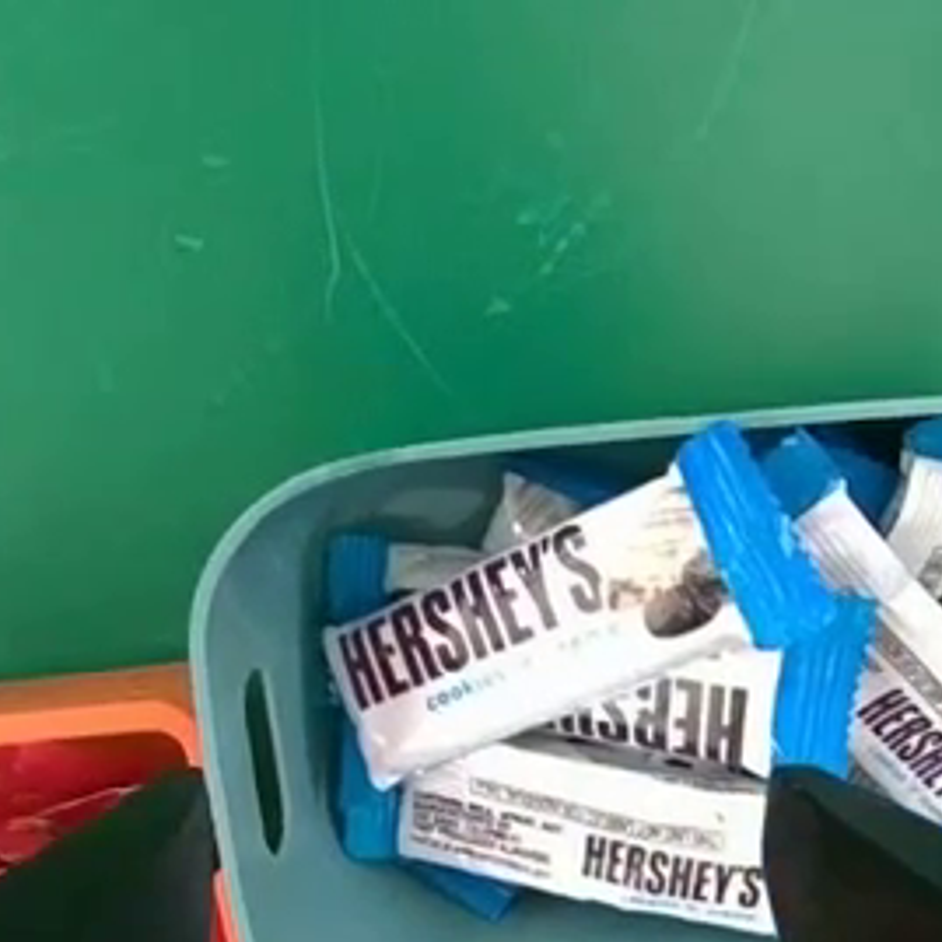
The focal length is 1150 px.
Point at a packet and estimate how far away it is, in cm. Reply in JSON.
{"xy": [667, 579], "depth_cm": 17.7}
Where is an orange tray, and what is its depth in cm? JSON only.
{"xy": [131, 702], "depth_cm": 17.7}
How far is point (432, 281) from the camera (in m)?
0.205
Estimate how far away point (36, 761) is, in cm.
21.7
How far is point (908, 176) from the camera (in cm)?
19.2
